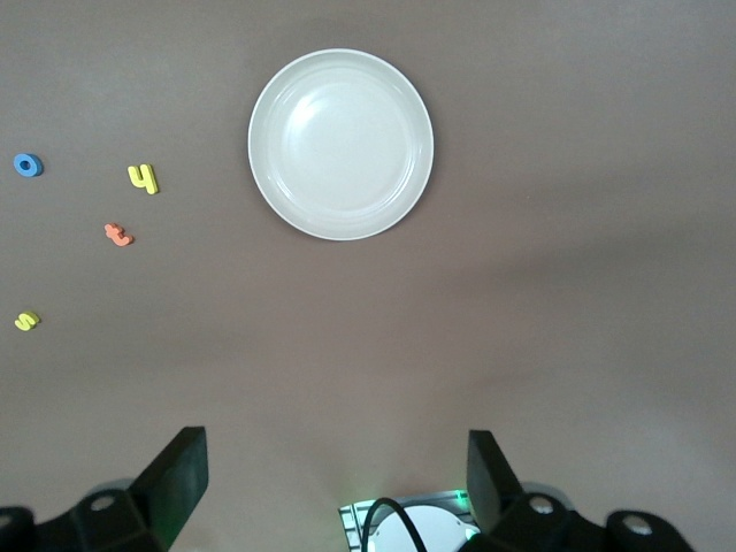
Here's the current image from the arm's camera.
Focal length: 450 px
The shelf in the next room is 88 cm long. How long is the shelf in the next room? The shelf in the next room is 88 cm long.
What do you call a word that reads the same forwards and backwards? A word that reads the same forwards and backwards is called a palindrome.
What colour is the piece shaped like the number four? Yellow
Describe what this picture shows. A round, pale plate and four small, colourful letter- and number-like pieces lie on a grey-brown surface, with dark gripper parts and a white, round-topped object at the bottom edge.
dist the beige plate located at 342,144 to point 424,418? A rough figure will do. About 38 centimeters.
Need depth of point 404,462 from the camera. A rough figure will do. It's roughly 65 centimeters from the lens.
